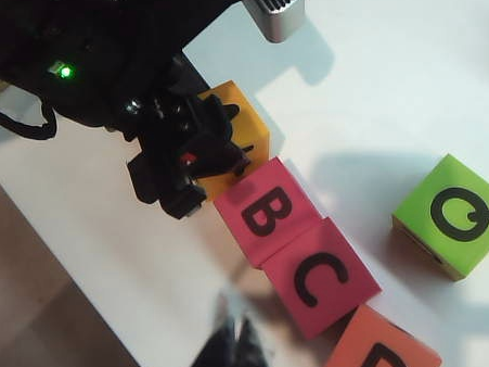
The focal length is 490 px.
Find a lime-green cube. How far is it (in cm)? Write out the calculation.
Position in the image: (457, 216)
Edges: (426, 249), (486, 181)
Apparent size = √((486 − 426)² + (249 − 181)²) = 91 px
True size ≈ 5.1 cm
Distance = focal length × true size / apparent size = 490 × 5.1 / 91 = 27.5 cm
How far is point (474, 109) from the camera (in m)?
0.346
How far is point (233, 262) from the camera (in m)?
0.349
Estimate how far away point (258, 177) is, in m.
0.311
